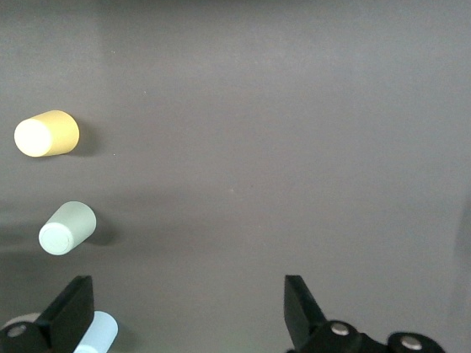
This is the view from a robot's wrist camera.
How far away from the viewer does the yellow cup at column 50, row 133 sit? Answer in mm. 488 millimetres
